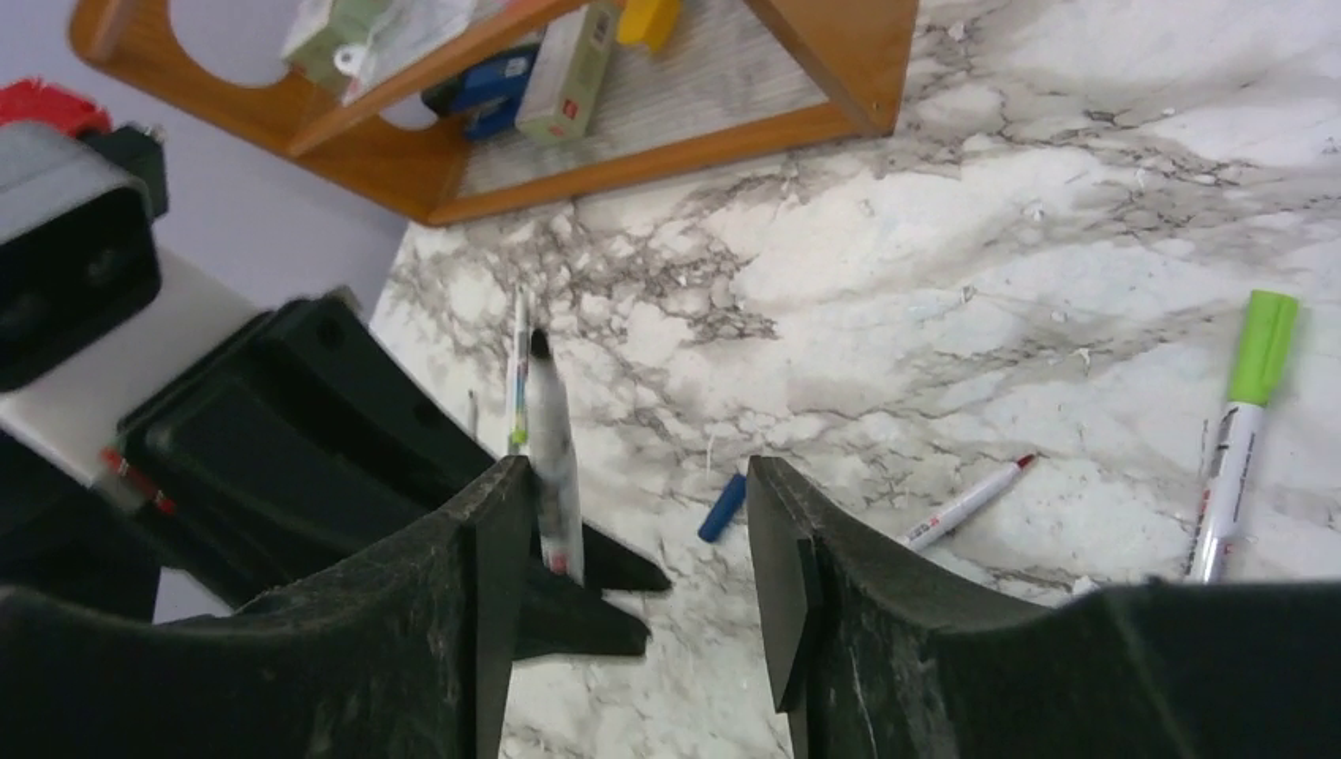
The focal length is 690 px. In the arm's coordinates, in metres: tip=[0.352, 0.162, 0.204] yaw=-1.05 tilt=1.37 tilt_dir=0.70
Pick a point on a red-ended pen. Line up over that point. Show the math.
Red-ended pen: at (993, 483)
Going straight down, the gripper lands at: (955, 571)
Error right in the picture ≈ 0.024 m
Error up in the picture ≈ 0.032 m
Picture right, in the arm's axes = (cos(yaw), sin(yaw)) = (cos(-1.05), sin(-1.05)) = (0.498, -0.867)
Picture up, in the arm's axes = (-sin(yaw), cos(yaw)) = (0.867, 0.498)
Move = error right × picture right + error up × picture up = 0.024 × (0.498, -0.867) + 0.032 × (0.867, 0.498) = (0.040, -0.005) m
Target = tip + move = (0.352, 0.162) + (0.040, -0.005) = (0.392, 0.157) m
Distance to move = √(0.040² + (-0.005)²) = 0.040 m
Lined up before the move (within 0.02 m)? 0.040 ≥ 0.02, so no
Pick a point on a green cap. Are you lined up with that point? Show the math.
Green cap: at (1273, 309)
Going straight down, the gripper lands at: (955, 571)
Error right in the picture ≈ 0.126 m
Error up in the picture ≈ 0.071 m
Picture right, in the arm's axes = (cos(yaw), sin(yaw)) = (cos(-1.05), sin(-1.05)) = (0.498, -0.867)
Picture up, in the arm's axes = (-sin(yaw), cos(yaw)) = (0.867, 0.498)
Move = error right × picture right + error up × picture up = 0.126 × (0.498, -0.867) + 0.071 × (0.867, 0.498) = (0.124, -0.074) m
Target = tip + move = (0.352, 0.162) + (0.124, -0.074) = (0.476, 0.088) m
Distance to move = √(0.124² + (-0.074)²) = 0.144 m
Lined up (within 0.02 m)? 0.144 ≥ 0.02, so no
